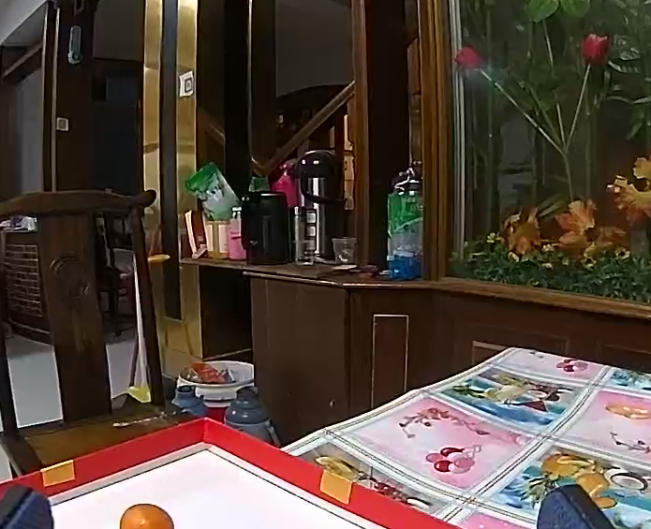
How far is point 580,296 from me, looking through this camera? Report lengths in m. 1.32
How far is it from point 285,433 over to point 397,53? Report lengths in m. 1.29
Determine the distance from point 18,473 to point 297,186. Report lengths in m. 1.39
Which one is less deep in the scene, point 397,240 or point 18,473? point 18,473
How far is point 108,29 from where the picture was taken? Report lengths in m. 4.10
